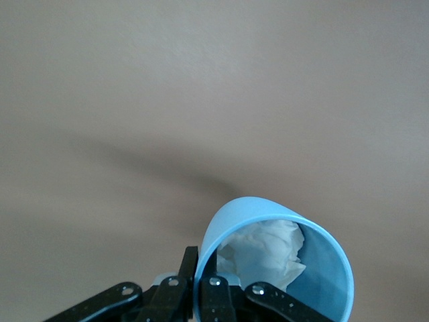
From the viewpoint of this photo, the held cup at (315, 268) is 0.154 meters away.
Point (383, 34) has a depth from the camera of 0.306 meters.
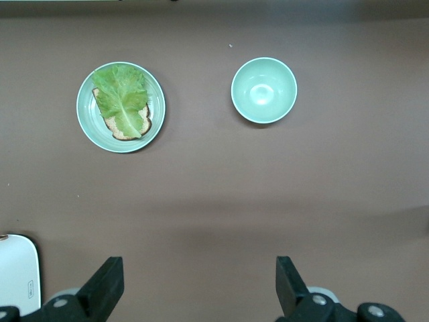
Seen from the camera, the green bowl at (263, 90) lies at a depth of 0.574 meters.
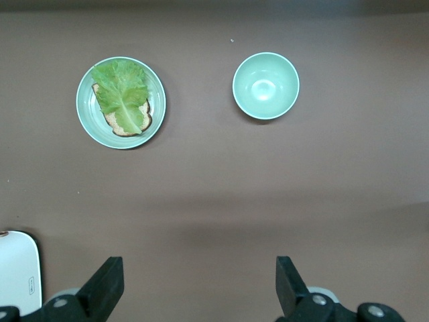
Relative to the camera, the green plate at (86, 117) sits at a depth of 0.575 meters.
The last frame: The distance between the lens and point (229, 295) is 0.614 meters.
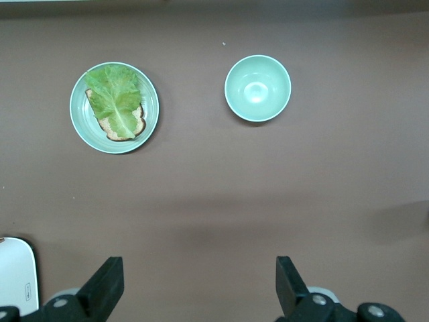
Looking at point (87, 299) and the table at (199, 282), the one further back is the table at (199, 282).
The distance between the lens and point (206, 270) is 0.610 meters.
